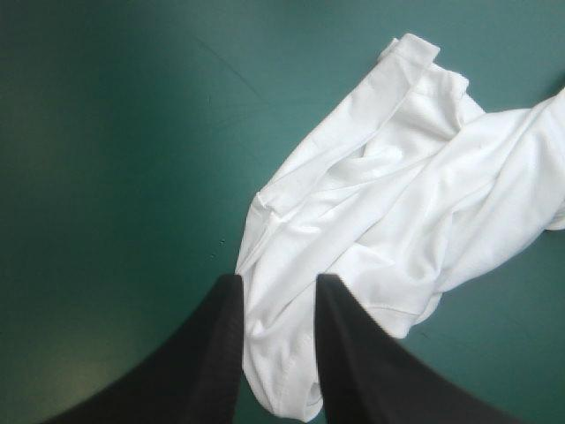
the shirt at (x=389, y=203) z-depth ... 0.358 m
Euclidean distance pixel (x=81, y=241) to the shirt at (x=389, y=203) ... 0.253 m
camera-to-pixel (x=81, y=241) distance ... 0.358 m
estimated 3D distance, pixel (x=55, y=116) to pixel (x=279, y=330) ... 0.262 m
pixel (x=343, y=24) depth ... 0.407 m
